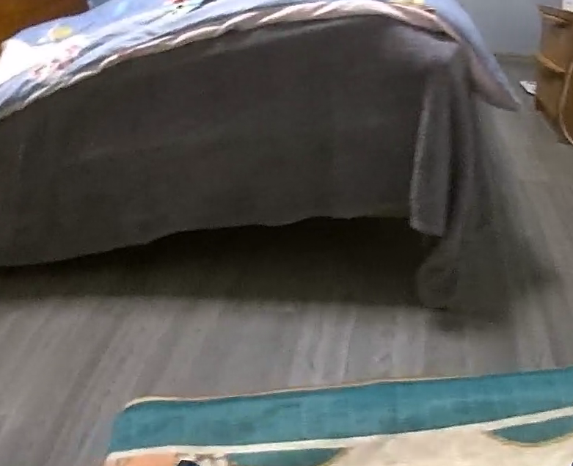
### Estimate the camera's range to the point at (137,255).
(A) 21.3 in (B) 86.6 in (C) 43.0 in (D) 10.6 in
(C)

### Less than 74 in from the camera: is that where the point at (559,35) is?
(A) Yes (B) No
(A)

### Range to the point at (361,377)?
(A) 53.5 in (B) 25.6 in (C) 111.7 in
(B)

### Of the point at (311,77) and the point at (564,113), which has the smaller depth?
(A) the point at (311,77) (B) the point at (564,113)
(A)

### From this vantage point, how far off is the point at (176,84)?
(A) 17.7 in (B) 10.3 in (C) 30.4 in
(C)

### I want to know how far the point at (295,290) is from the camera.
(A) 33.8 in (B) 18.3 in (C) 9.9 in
(A)

